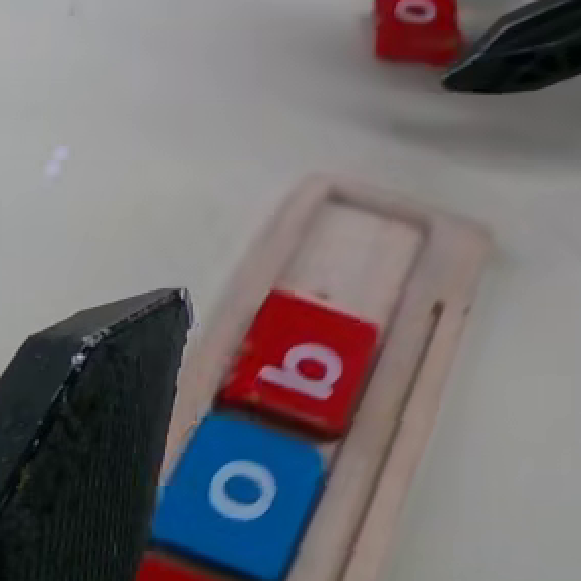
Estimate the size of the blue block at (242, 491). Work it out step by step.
Actual span ≈ 3.2 cm
Opposite edges: (213, 563), (268, 429)
Apparent span = √((268 − 213)² + (563 − 429)²) = 145 px
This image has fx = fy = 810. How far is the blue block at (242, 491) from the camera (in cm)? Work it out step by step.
Depth = focal length × actual span / apparent span = 810 × 3.2 / 145 = 17.9 cm
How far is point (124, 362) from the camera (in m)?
0.081
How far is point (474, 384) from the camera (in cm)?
21.3
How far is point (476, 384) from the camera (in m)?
0.213
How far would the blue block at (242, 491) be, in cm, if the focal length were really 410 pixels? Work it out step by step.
Depth = focal length × actual span / apparent span = 410 × 3.2 / 145 = 9.0 cm
